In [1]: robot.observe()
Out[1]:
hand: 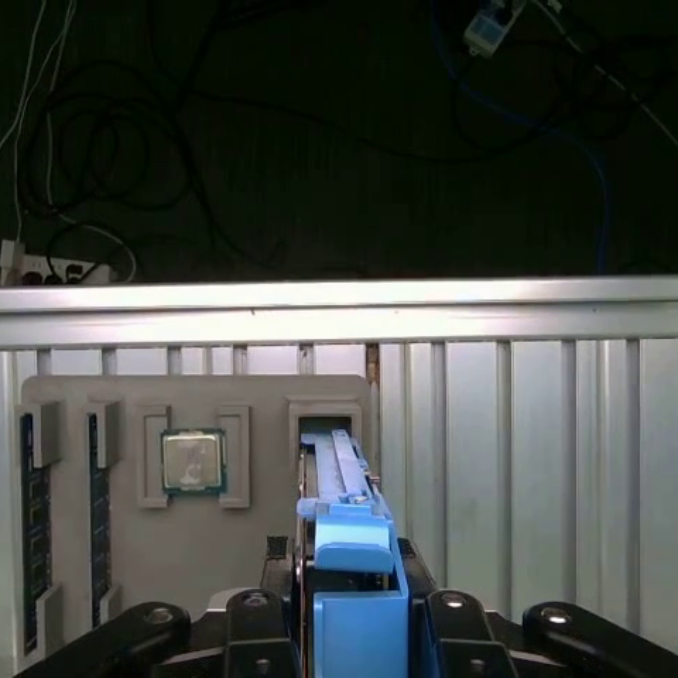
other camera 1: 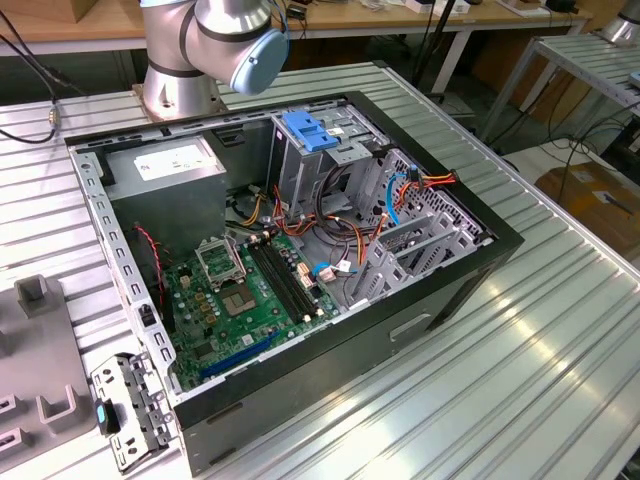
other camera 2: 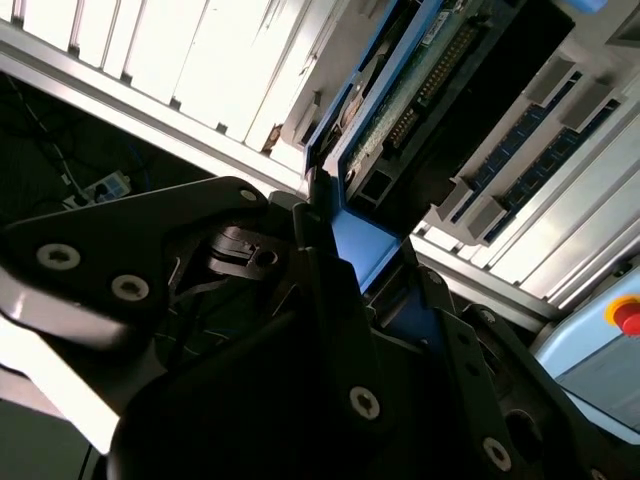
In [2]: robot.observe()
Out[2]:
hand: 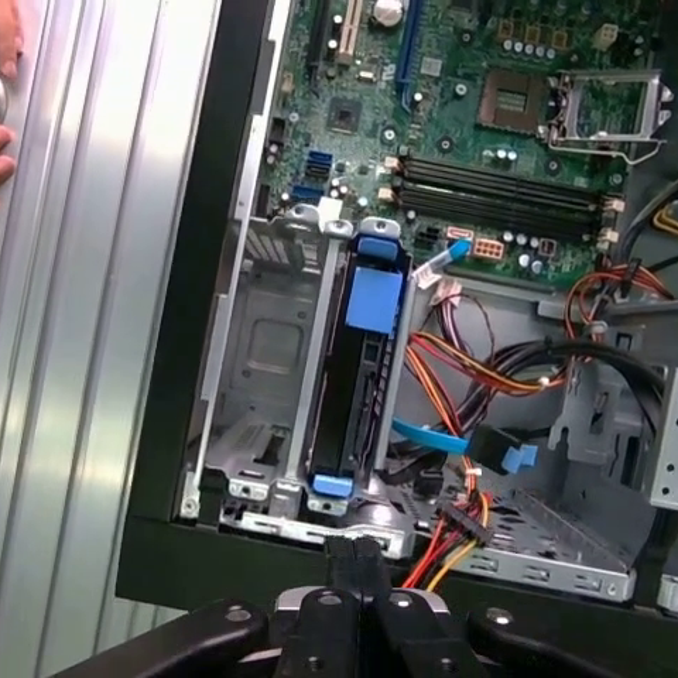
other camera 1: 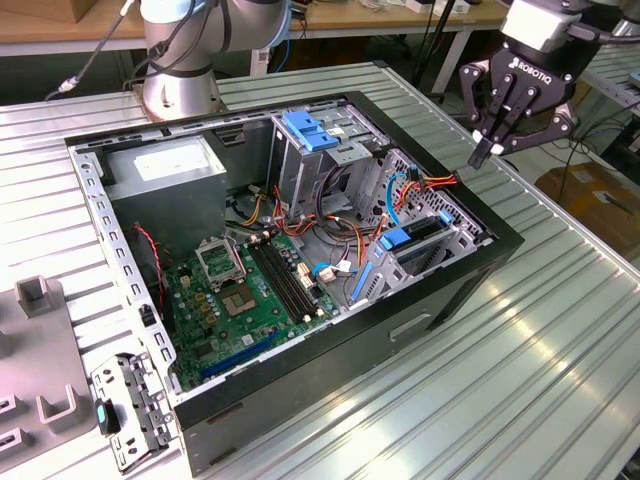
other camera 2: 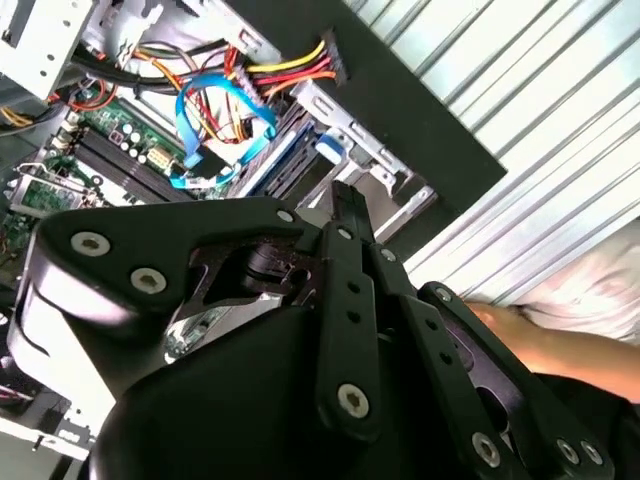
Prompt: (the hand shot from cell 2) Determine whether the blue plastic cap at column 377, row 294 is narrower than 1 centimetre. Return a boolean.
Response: false

